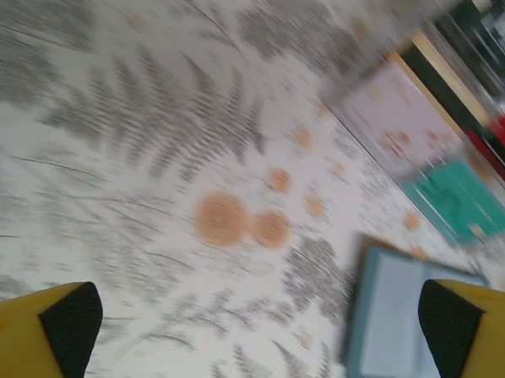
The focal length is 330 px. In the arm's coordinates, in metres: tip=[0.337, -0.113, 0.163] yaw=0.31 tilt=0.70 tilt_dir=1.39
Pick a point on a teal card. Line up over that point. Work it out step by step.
Teal card: at (455, 200)
Going straight down, the gripper lands at: (178, 255)
Offset right in the image ~ 0.231 m
Offset up in the image ~ 0.040 m
Image right, in the arm's axes = (cos(yaw), sin(yaw)) = (cos(0.31), sin(0.31)) = (0.952, 0.305)
Image up, in the arm's axes = (-sin(yaw), cos(yaw)) = (-0.305, 0.952)
Move = offset right * image right + offset up * image up = 0.231 * (0.952, 0.305) + 0.040 * (-0.305, 0.952) = (0.208, 0.109) m
New position = tip + move = (0.337, -0.113) + (0.208, 0.109) = (0.545, -0.004) m
Length of the move = sqrt(0.208**2 + 0.109**2) = 0.235 m
Lined up to begin with (within 0.02 m)? 0.235 >= 0.02, so no
